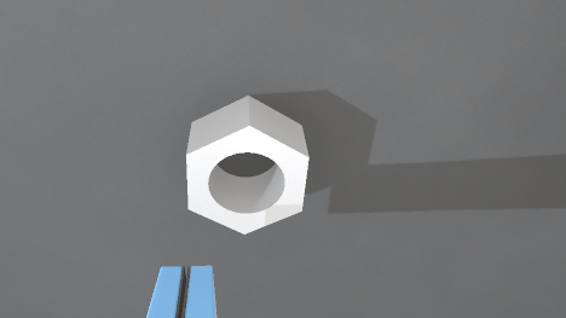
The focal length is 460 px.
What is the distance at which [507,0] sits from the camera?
0.393 feet

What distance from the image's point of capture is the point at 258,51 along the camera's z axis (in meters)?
0.122

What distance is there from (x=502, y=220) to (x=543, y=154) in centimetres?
2.8

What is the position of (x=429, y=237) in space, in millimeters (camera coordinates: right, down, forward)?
(51, 27, 167)

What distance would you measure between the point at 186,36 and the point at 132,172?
0.157 feet

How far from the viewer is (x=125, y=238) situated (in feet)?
0.513

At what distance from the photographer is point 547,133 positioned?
0.145 meters

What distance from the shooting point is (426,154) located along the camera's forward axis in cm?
14.6

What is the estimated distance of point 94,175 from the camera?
0.462ft

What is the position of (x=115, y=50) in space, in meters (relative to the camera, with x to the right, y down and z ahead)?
(-0.044, -0.029, 0.118)

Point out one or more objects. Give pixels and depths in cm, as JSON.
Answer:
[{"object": "nut", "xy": [249, 192], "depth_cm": 13.9}]

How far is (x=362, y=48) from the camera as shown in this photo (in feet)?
0.407

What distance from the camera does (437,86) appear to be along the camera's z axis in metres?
0.132
